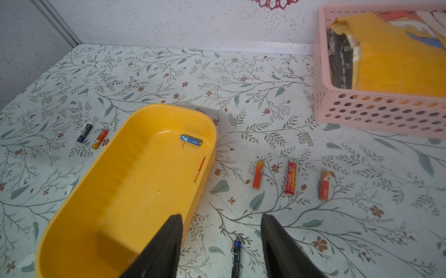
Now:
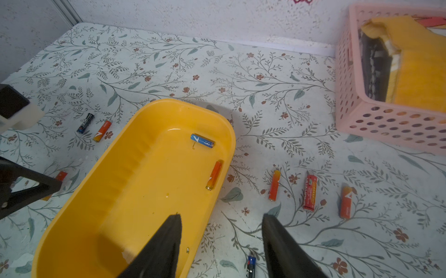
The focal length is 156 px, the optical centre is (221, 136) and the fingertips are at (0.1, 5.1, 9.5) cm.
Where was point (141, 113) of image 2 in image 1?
[132, 118]
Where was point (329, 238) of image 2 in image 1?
[310, 219]
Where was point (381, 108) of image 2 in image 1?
[347, 94]
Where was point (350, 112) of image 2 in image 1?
[322, 102]
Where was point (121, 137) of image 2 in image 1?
[114, 142]
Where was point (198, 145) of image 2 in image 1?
[187, 145]
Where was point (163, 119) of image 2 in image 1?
[153, 123]
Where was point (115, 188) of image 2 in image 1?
[110, 188]
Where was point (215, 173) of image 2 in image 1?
[202, 168]
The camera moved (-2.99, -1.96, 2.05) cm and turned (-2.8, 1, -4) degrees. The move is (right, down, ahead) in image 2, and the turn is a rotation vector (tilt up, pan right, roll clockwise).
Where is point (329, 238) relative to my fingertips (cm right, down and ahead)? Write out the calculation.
Same point in image 1: (310, 219)
Lens distortion: small
With the camera's turn undone = (310, 219) rotated by (2.8, -1, 4) degrees = (299, 214)
Parallax in x = 299 - 329 = -30 px
Pixels from centre = 299 - 221 = 78 px
Depth = (focal length * move right - pixels from centre * move ahead) / parallax = (156 * (-2.99) - 78 * 2.05) / (-30) = (-466.44 - 159.9) / (-30) = -626.34 / (-30) = 20.9 cm
Right of the camera ~ 14.6 cm
Down from the camera ~ 12.8 cm
Offset = (right, down, depth) - fingertips = (14.6, 12.8, 20.9) - (0.1, 5.1, 9.5) = (14.5, 7.7, 11.4) cm
Would the fingertips close on that exact spot? no
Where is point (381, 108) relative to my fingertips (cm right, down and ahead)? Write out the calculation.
Same point in image 1: (347, 94)
Lens distortion: small
With the camera's turn undone = (347, 94) rotated by (2.8, -1, 4) degrees = (347, 95)
Parallax in x = 347 - 381 = -34 px
Pixels from centre = 347 - 221 = 126 px
Depth = (focal length * move right - pixels from centre * move ahead) / parallax = (156 * (-2.99) - 126 * 2.05) / (-34) = (-466.44 - 258.3) / (-34) = -724.74 / (-34) = 21.3 cm
Right of the camera ~ 22.0 cm
Down from the camera ~ -3.6 cm
Offset = (right, down, depth) - fingertips = (22.0, -3.6, 21.3) - (0.1, 5.1, 9.5) = (21.9, -8.7, 11.8) cm
Would the fingertips close on that exact spot? no
